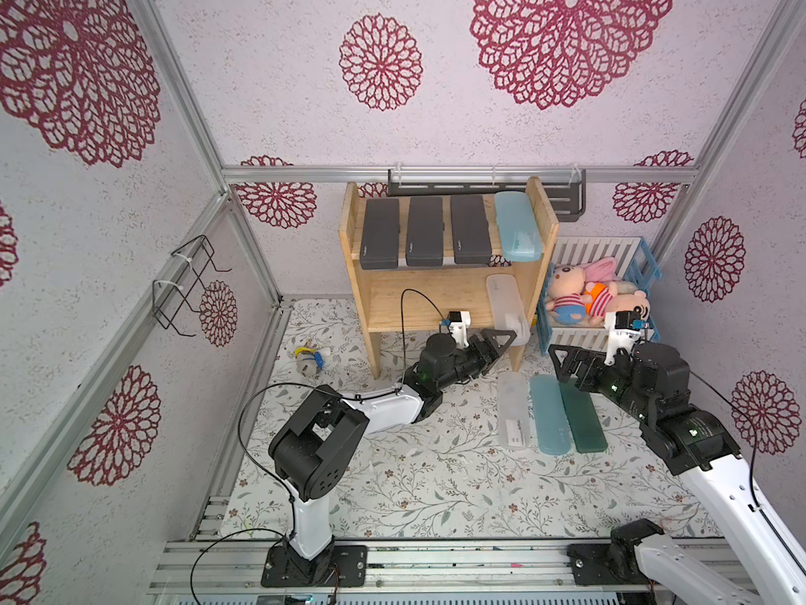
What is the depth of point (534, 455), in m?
0.906
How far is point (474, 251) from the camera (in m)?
0.682
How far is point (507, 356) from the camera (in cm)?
109.0
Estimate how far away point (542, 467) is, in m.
0.889
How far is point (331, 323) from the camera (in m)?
1.174
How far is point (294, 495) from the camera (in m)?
0.537
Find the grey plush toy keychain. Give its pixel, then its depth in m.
(310, 362), 1.018 m
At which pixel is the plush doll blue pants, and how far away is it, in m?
(567, 305), 1.067 m
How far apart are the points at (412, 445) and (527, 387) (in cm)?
34.2
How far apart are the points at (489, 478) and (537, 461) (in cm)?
12.4
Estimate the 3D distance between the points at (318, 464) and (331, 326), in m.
0.721
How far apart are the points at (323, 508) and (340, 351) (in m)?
0.568
